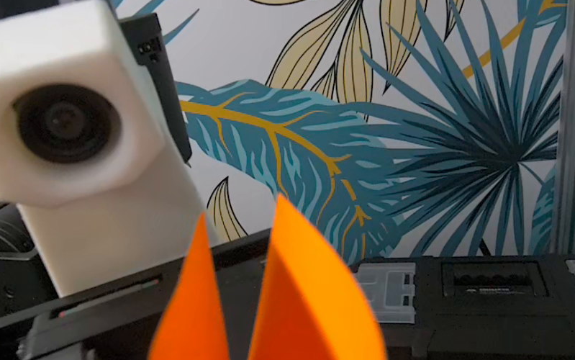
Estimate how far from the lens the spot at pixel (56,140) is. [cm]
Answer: ~10.0 centimeters
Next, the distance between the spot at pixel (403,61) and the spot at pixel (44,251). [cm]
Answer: ~62.3 centimeters
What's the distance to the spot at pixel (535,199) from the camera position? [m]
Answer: ~0.798 meters
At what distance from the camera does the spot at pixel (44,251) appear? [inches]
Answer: ~5.0 inches
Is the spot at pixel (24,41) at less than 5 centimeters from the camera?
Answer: Nope
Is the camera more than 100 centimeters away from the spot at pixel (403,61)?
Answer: Nope
